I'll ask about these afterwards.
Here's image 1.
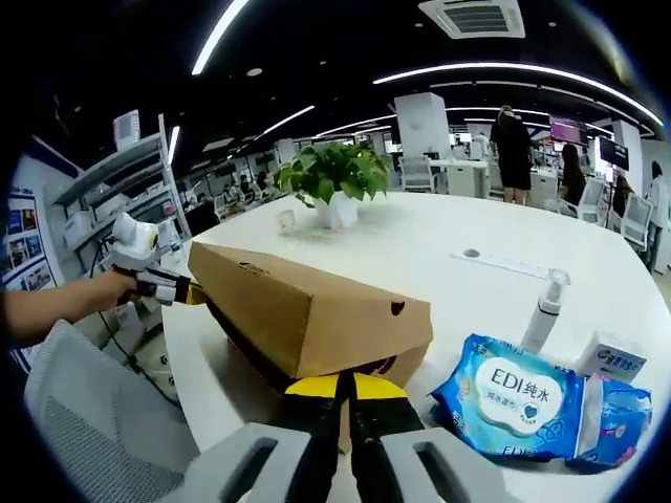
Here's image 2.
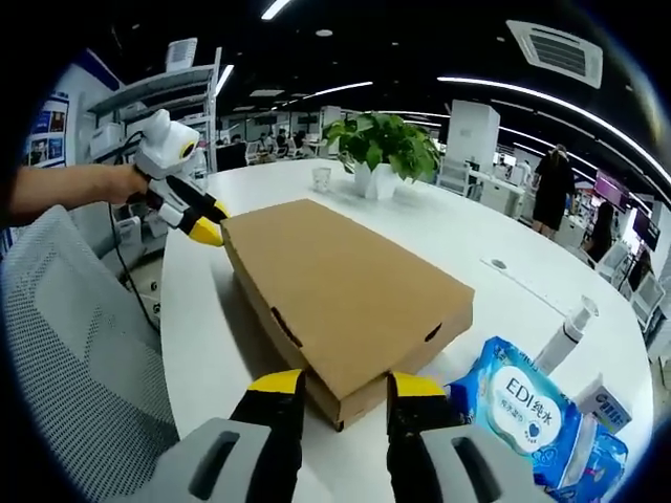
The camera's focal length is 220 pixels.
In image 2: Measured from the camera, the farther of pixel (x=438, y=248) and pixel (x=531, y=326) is pixel (x=438, y=248).
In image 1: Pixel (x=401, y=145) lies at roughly 506 centimeters from the camera.
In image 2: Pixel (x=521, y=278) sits 37 centimeters from the camera.
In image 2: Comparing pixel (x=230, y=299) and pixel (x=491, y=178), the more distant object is pixel (x=491, y=178).
